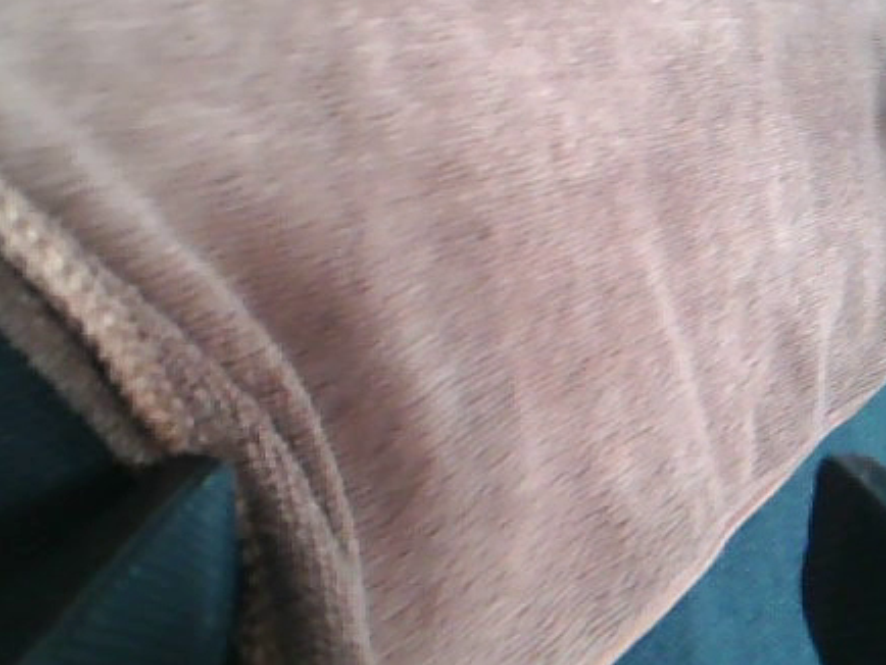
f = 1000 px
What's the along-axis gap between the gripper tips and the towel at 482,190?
0.047 m
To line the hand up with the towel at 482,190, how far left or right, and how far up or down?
left 0.005 m, up 0.029 m
